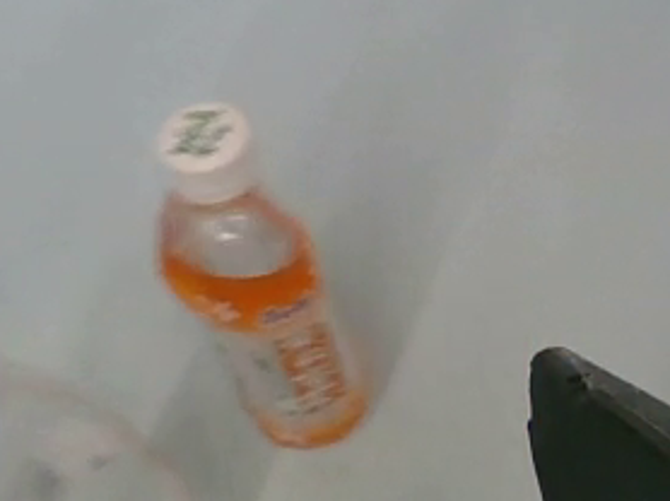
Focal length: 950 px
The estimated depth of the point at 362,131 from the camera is 55.8 centimetres.
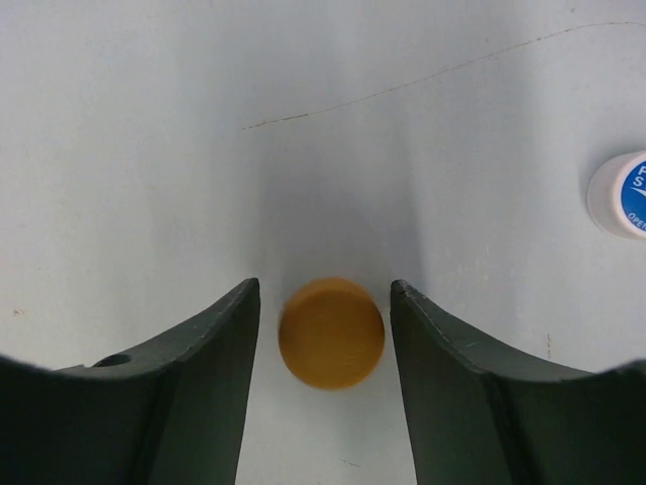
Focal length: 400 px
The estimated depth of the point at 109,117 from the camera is 16.5 centimetres.
